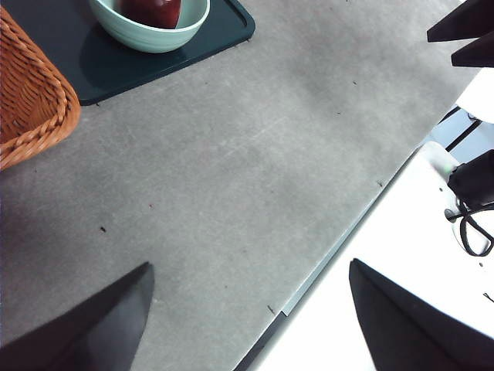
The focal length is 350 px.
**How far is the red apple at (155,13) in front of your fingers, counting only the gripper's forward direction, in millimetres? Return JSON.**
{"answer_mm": 278}

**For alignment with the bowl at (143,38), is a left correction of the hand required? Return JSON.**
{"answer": true}

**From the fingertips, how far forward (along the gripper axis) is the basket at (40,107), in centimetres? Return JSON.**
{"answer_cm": 16.3}

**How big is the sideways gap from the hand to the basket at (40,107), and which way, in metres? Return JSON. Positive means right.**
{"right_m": -0.160}

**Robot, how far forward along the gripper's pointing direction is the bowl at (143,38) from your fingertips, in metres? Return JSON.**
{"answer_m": 0.251}

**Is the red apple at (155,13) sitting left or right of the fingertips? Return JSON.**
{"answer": "left"}

